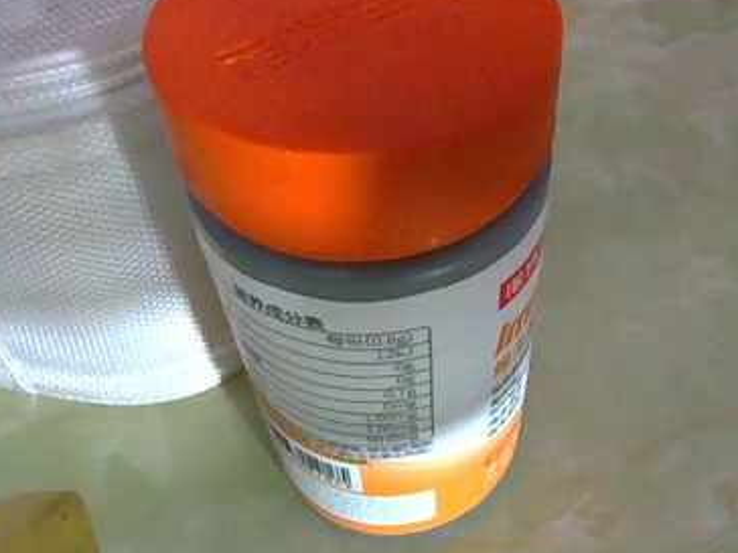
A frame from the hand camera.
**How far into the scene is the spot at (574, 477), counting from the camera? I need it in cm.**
17

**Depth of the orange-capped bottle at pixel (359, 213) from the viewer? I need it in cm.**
9

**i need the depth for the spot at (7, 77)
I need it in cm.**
13

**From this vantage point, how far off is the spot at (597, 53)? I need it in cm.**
26

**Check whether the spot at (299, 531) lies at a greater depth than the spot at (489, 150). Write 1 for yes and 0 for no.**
1

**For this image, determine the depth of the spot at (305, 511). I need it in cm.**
17

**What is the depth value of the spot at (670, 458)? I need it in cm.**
17

